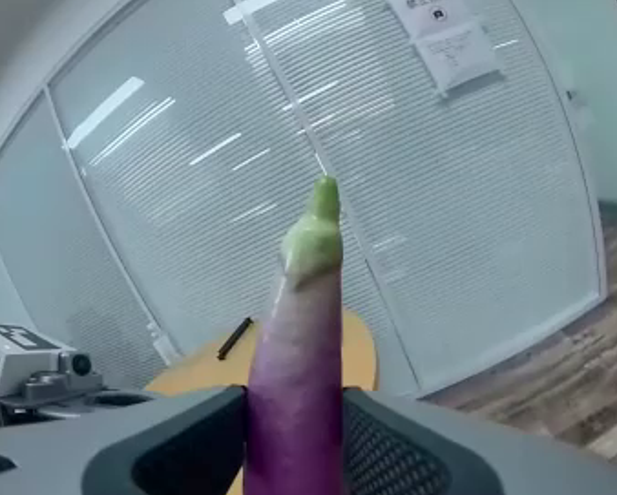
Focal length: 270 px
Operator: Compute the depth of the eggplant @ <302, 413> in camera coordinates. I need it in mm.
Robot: 96 millimetres.
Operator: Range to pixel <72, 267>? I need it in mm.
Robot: 1235 millimetres.
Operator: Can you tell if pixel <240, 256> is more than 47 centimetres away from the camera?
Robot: Yep.
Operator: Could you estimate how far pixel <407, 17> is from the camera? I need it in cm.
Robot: 87.7 centimetres.
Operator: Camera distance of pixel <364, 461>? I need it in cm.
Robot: 8.2 centimetres.
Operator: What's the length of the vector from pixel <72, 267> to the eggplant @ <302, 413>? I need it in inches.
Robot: 68.0 inches.
